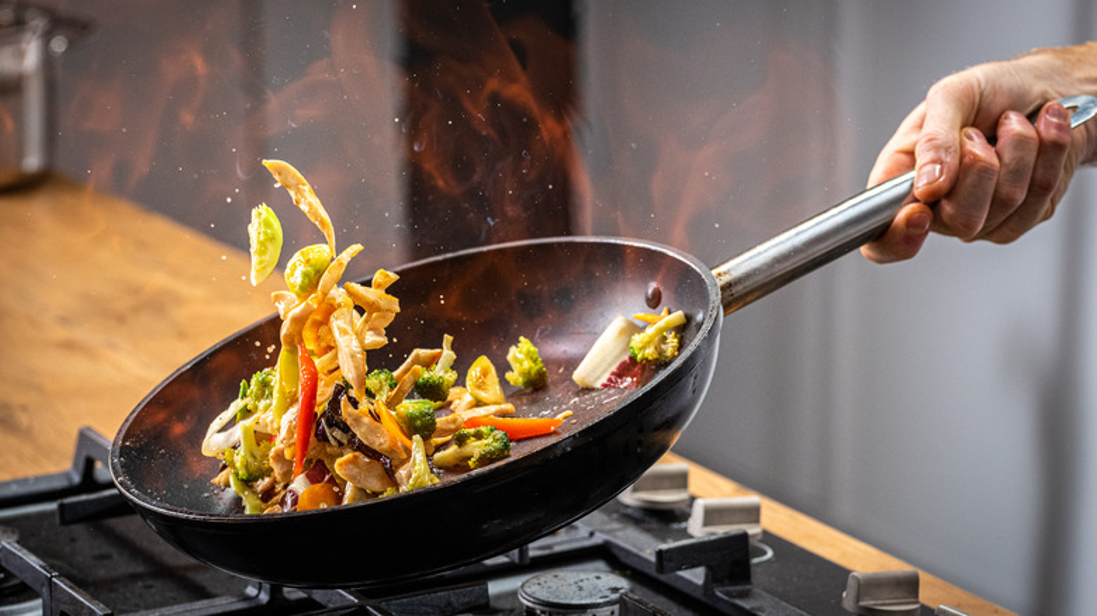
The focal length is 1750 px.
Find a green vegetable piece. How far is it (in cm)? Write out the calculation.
Pixel: (263, 242)
Opposite edges: (260, 281), (265, 204)
Apparent size = √((265 - 260)² + (281 - 204)²) = 77 px
Actual size ≈ 3.6 cm
Distance from the camera = focal length · actual size / apparent size = 1750 · 3.6 / 77 = 81.8 cm
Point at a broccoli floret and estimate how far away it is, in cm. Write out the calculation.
Pixel: (474, 447)
Opposite edges: (435, 459), (509, 439)
Apparent size = √((509 - 435)² + (459 - 439)²) = 77 px
Actual size ≈ 3.5 cm
Distance from the camera = focal length · actual size / apparent size = 1750 · 3.5 / 77 = 79.5 cm
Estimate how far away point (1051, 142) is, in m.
0.995
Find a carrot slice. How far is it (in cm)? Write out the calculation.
Pixel: (516, 425)
Opposite edges: (464, 422), (559, 426)
Apparent size = √((559 - 464)² + (426 - 422)²) = 95 px
Actual size ≈ 4.4 cm
Distance from the camera = focal length · actual size / apparent size = 1750 · 4.4 / 95 = 81.1 cm
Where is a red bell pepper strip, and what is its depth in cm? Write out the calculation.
Pixel: (305, 405)
Opposite edges: (298, 474), (304, 343)
Apparent size = √((304 - 298)² + (474 - 343)²) = 131 px
Actual size ≈ 5.9 cm
Distance from the camera = focal length · actual size / apparent size = 1750 · 5.9 / 131 = 78.8 cm
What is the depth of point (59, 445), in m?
1.170
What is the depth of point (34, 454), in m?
1.153
